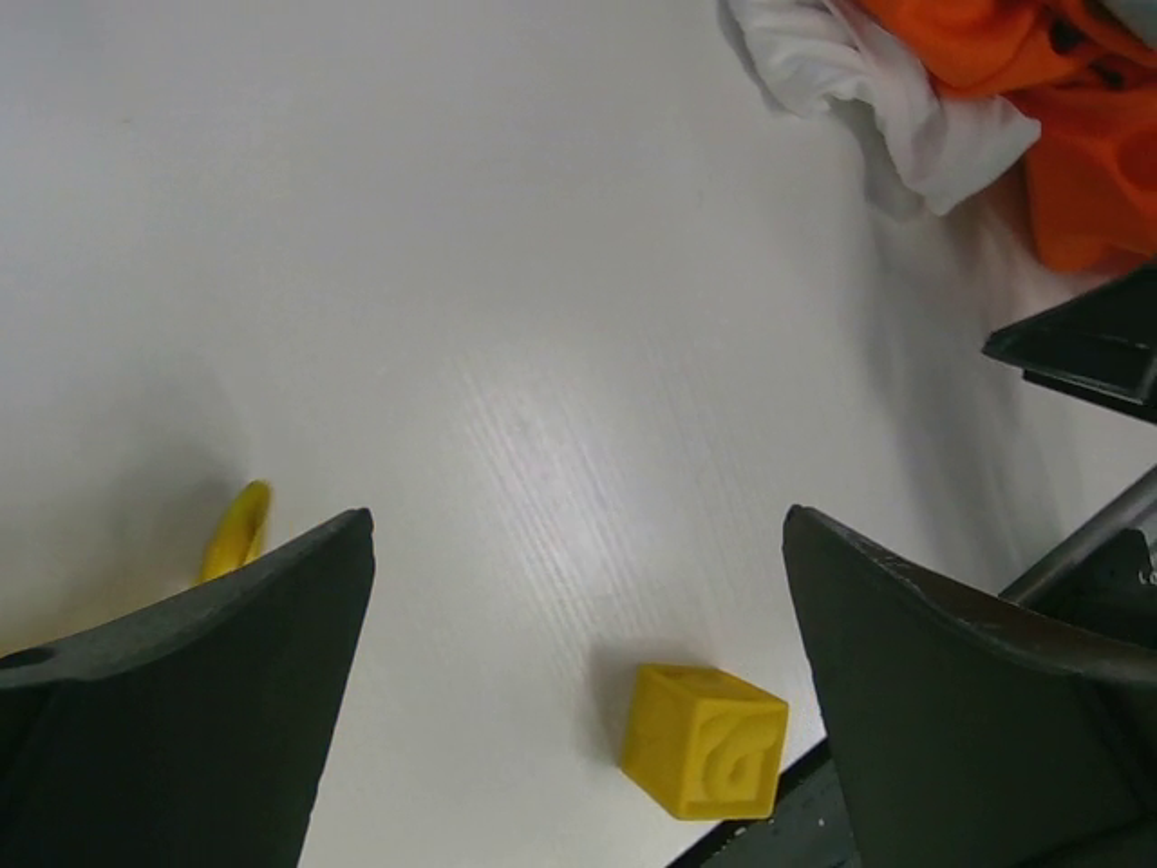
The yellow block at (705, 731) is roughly 7.2 centimetres across.
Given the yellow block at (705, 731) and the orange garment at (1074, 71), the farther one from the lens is the orange garment.
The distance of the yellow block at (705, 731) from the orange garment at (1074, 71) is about 39.9 centimetres.
